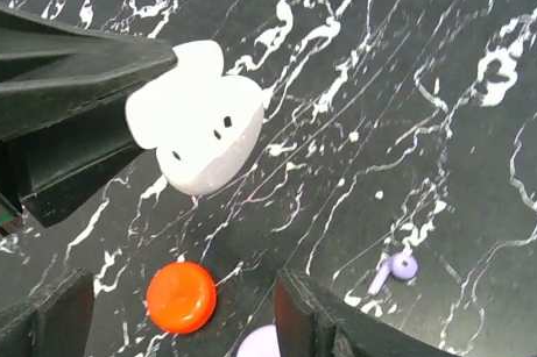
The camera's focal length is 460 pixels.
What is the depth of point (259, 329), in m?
0.284
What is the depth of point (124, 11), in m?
0.464
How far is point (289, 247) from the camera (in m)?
0.313
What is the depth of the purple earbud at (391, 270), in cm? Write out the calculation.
Physical span ≈ 2.8 cm
Edges: (372, 279), (416, 260)
Span in the image = sqrt((416 - 372)^2 + (279 - 260)^2) = 48 px
Depth = focal length * physical span / span in the image = 460 * 2.8 / 48 = 26.8 cm
